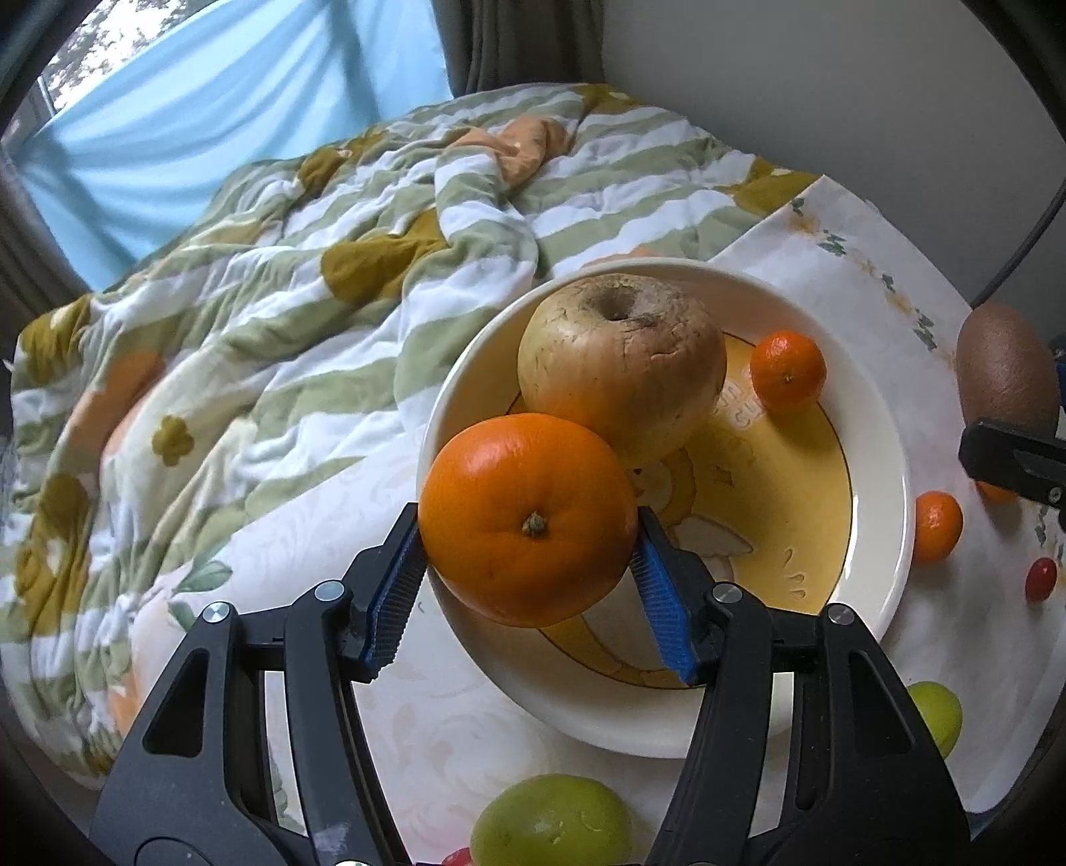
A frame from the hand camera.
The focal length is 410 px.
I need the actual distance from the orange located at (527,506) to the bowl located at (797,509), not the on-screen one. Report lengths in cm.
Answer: 12.9
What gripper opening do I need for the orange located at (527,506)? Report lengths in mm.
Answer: 52
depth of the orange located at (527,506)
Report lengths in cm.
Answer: 8.8
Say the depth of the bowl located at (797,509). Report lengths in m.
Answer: 0.144
